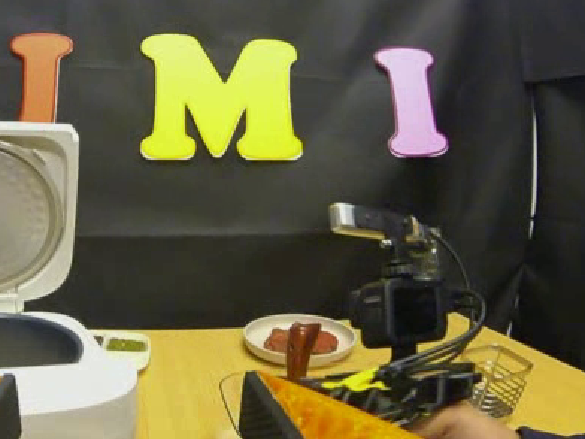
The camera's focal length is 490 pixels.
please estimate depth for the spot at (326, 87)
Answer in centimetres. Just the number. 98.0
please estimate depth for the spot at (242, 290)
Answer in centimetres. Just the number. 96.4
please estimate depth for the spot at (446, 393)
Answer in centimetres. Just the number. 28.3
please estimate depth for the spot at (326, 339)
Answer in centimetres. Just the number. 79.0
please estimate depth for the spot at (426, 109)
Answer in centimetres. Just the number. 103.7
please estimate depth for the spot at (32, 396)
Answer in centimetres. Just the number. 26.0
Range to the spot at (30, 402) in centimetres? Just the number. 25.3
